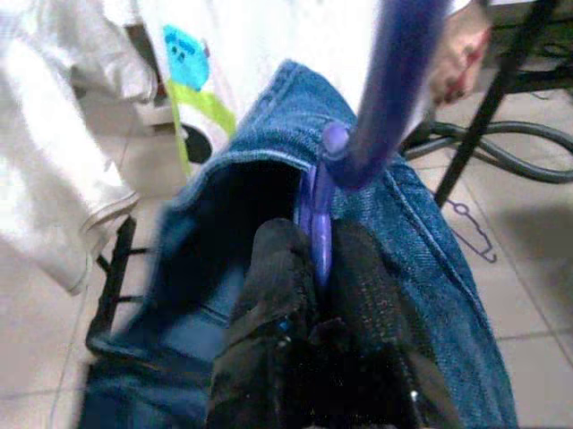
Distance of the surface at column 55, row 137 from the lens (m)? 0.440 m.
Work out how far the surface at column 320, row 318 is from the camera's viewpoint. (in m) 0.066 m.
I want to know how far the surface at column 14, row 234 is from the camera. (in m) 0.386 m.
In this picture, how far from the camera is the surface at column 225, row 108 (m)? 0.479 m.
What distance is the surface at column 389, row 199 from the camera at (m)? 0.106 m.
